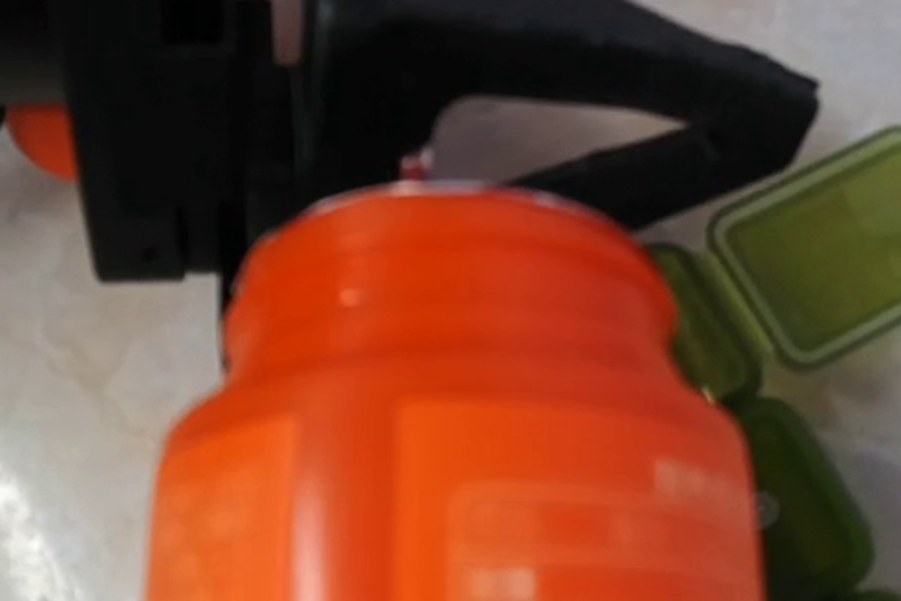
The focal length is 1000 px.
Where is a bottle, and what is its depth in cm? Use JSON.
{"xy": [458, 511], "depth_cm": 6.0}
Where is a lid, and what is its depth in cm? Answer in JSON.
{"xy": [815, 533], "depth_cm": 12.3}
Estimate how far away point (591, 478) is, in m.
0.062
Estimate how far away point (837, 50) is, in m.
0.183
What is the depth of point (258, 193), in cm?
10.7
